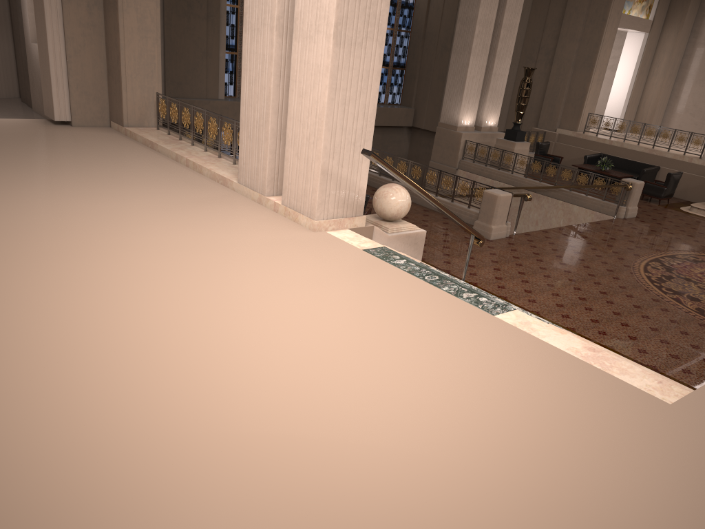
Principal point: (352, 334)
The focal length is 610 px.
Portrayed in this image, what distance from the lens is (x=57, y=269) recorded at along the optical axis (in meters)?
5.02

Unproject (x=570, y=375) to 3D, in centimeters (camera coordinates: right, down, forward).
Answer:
(158, 30, 441)

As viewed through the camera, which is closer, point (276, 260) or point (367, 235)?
point (276, 260)

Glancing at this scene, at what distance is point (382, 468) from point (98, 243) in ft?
12.7

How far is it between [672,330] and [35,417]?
7.63m

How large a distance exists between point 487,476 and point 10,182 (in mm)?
6667

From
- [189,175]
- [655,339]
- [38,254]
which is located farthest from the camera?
[189,175]

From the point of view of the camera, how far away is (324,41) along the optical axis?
19.9 ft

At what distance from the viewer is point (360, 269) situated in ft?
19.3

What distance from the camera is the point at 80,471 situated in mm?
2903

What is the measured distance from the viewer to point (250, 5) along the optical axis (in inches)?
272

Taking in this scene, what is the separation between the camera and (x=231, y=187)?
8.05 metres

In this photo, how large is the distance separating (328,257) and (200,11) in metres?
15.1

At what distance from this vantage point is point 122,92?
1035 centimetres

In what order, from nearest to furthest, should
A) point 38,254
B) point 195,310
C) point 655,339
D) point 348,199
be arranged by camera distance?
point 195,310 < point 38,254 < point 348,199 < point 655,339

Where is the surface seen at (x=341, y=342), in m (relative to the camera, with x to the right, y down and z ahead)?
(-0.08, 0.06, 4.44)

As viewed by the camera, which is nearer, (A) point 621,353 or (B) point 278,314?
(B) point 278,314

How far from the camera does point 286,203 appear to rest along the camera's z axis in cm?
714

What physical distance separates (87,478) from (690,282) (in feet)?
33.1

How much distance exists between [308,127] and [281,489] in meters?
4.64

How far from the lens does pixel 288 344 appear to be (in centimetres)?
432

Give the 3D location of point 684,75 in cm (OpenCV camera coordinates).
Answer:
(1179, -920, 2157)
